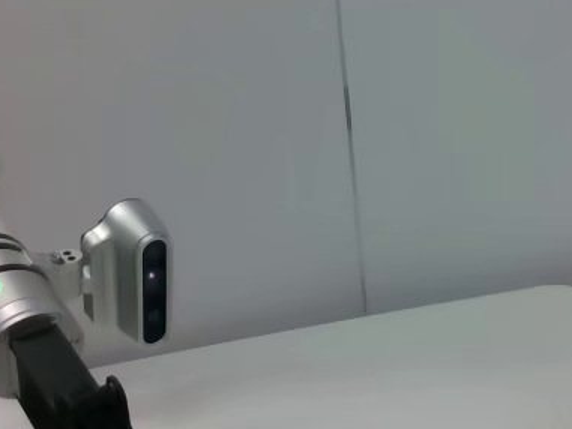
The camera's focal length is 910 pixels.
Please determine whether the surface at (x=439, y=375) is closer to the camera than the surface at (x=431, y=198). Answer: Yes.
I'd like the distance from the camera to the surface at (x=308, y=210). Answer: ~92.4 cm.
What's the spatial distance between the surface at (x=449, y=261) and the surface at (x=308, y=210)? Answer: ~16.6 cm.
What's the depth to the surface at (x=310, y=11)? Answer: ~88.5 cm.
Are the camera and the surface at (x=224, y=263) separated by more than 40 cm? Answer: Yes.
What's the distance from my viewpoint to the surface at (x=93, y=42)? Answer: ~84.9 cm.
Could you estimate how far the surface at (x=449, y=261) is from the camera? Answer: ~96.2 cm.
